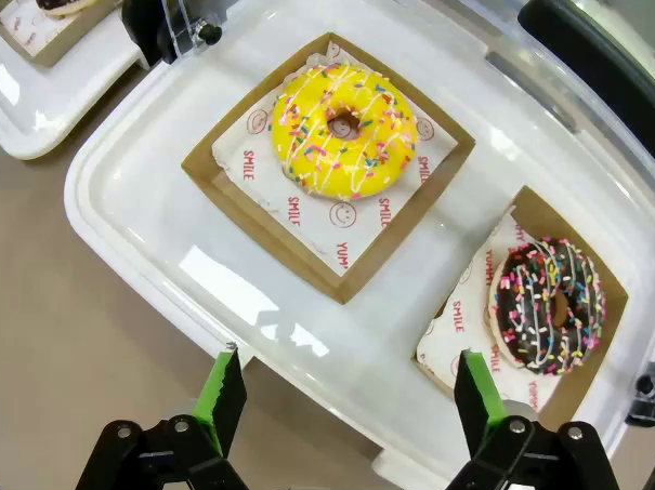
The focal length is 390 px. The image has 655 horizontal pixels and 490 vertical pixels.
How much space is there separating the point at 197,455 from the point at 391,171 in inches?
7.53

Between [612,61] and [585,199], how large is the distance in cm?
25.9

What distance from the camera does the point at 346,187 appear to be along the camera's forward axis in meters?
0.23

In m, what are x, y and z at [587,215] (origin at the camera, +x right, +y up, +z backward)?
(0.215, 0.025, -0.275)

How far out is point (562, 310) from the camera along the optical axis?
0.751 feet

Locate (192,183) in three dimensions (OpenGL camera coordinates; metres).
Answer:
(-0.089, 0.040, -0.245)

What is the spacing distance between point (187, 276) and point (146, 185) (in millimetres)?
68

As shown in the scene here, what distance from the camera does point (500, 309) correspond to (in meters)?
0.23

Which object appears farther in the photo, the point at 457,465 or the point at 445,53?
the point at 445,53

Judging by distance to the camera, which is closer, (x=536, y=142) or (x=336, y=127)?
(x=336, y=127)

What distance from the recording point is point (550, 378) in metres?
0.24

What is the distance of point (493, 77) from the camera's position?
0.29 meters

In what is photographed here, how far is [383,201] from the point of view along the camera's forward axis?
255mm

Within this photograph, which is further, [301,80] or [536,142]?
[536,142]

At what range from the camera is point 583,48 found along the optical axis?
0.07 meters

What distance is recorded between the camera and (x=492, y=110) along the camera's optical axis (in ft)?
0.93

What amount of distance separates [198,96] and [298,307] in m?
0.16

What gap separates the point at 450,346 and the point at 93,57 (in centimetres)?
33.9

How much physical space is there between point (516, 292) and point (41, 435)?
34.9cm

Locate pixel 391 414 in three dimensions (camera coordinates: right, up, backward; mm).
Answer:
(41, -108, -231)

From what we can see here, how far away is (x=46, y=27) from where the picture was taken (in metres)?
0.25
